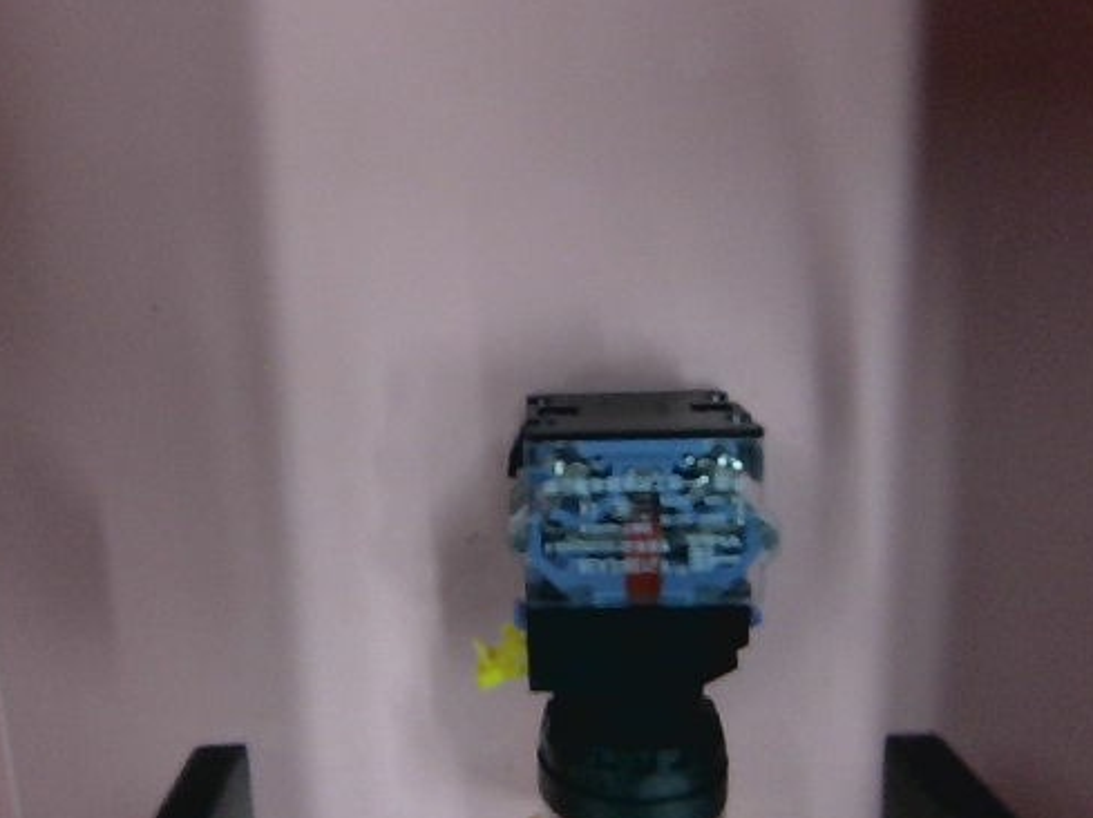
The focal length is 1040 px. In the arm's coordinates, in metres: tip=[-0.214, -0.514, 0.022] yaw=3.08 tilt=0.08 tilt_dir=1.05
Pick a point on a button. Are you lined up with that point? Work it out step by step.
Button: at (640, 546)
Going straight down, the gripper lands at: (560, 763)
Error right in the image ≈ 0.011 m
Error up in the image ≈ 0.039 m
Image right, in the arm's axes = (cos(yaw), sin(yaw)) = (cos(3.08), sin(3.08)) = (-0.998, 0.062)
Image up, in the arm's axes = (-sin(yaw), cos(yaw)) = (-0.062, -0.998)
Move = error right × image right + error up × image up = 0.011 × (-0.998, 0.062) + 0.039 × (-0.062, -0.998) = (-0.013, -0.038) m
Target = tip + move = (-0.214, -0.514) + (-0.013, -0.038) = (-0.227, -0.552) m
Distance to move = √((-0.013)² + (-0.038)²) = 0.040 m
Lined up (within 0.02 m)? 0.040 ≥ 0.02, so no
